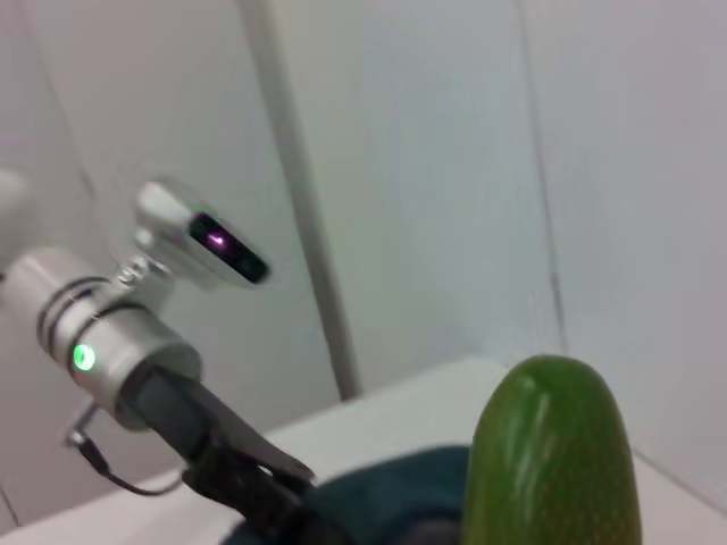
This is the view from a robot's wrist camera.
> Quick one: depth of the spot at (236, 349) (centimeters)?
About 155.6 cm.
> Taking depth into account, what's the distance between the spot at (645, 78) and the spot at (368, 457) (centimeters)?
About 44.3 cm.
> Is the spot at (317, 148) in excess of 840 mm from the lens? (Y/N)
Y.
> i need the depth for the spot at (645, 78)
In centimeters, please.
About 46.5 cm.
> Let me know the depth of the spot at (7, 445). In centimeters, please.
About 149.7 cm.
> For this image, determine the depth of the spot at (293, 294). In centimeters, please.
About 152.7 cm.
